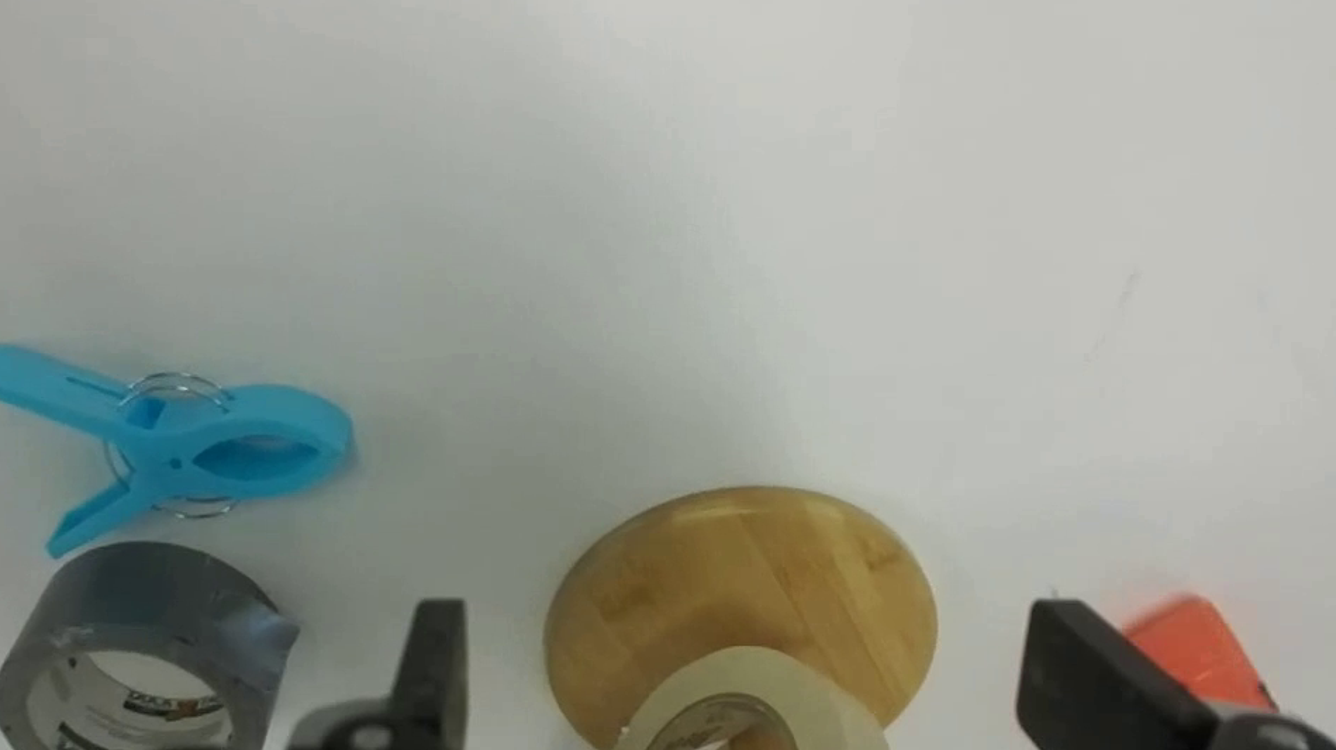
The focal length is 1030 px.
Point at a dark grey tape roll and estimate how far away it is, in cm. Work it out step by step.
Location: (145, 600)
Opposite edges: (21, 633), (269, 716)
Span in the image = √((269 − 21)² + (716 − 633)²) = 262 px
Actual span ≈ 9.6 cm
Depth = focal length × actual span / span in the image = 1030 × 9.6 / 262 = 37.7 cm
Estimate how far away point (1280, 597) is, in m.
0.454
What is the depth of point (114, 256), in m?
0.343
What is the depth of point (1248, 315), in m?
0.372
